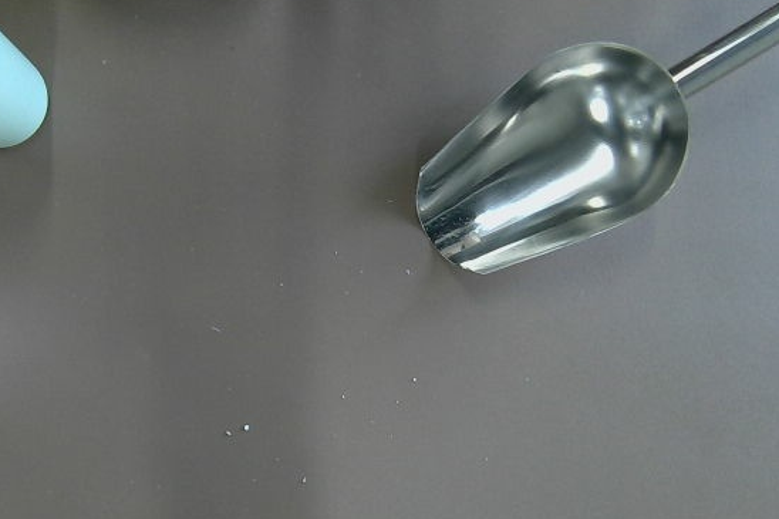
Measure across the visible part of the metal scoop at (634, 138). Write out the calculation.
Real span ≈ 9.1 cm
Edge pixels: (568, 49), (671, 187)
Span in pixels = √((671 − 568)² + (187 − 49)²) = 172 px
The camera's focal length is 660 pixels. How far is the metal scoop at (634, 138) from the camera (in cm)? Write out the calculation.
Distance = focal length × real span / span in pixels = 660 × 9.1 / 172 = 34.9 cm
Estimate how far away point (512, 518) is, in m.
0.38
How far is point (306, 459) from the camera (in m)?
0.39
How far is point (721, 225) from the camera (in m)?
0.39
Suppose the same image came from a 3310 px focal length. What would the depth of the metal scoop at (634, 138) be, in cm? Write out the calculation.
Distance = focal length × real span / span in pixels = 3310 × 9.1 / 172 = 175.1 cm
